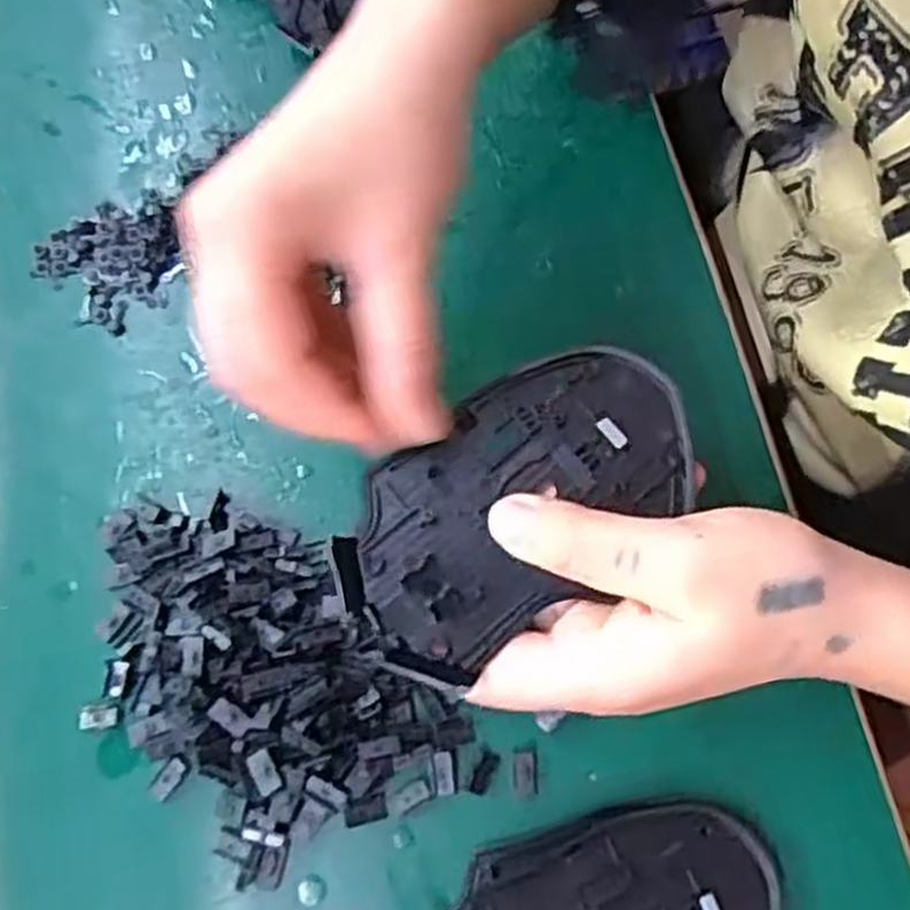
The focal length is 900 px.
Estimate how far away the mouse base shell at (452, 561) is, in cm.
27.3
